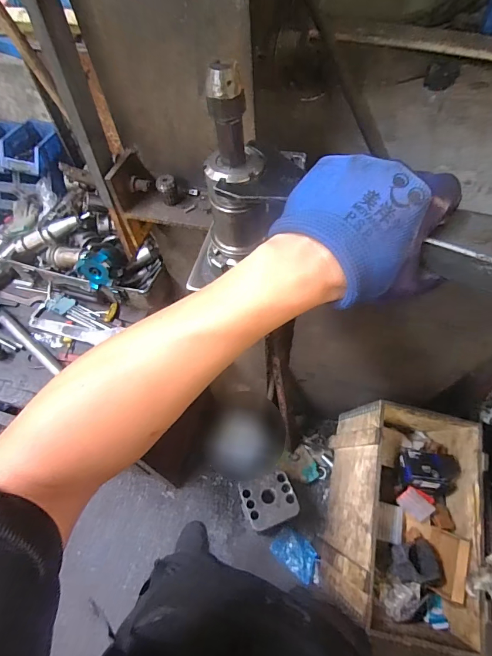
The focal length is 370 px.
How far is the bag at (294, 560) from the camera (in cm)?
125.2
